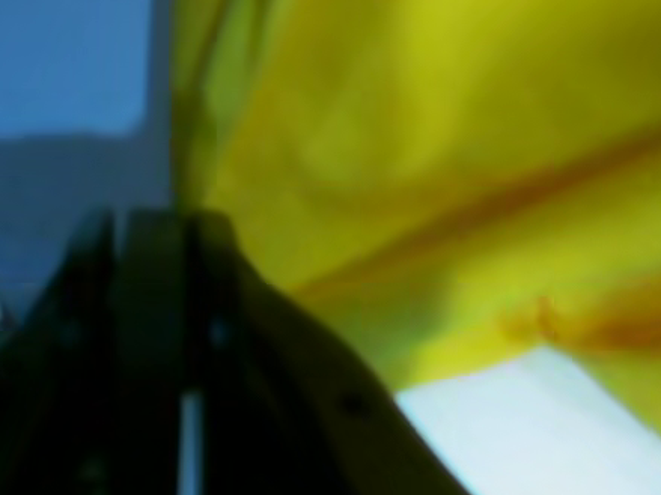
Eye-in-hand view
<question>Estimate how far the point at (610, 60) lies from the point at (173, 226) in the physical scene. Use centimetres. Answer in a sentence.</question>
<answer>distance from the point at (173, 226) to the point at (610, 60) is roughly 7.4 cm</answer>
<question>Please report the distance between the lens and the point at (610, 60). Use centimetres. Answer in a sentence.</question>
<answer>The image puts the point at (610, 60) at a depth of 13.8 cm.</answer>
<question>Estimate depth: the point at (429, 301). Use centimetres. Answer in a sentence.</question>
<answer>The camera sees the point at (429, 301) at a depth of 13.6 cm.</answer>
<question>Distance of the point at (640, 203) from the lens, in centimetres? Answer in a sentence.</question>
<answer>The camera sees the point at (640, 203) at a depth of 13.6 cm.</answer>
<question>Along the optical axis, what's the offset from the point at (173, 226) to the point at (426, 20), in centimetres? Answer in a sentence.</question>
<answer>Depth-wise, the point at (426, 20) exceeds the point at (173, 226) by 3.1 cm.</answer>
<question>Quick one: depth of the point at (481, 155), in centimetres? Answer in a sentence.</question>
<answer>In this image, the depth of the point at (481, 155) is roughly 13.7 cm.</answer>
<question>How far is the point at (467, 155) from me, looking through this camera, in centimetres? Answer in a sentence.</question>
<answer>Measured from the camera, the point at (467, 155) is 13.7 cm away.</answer>
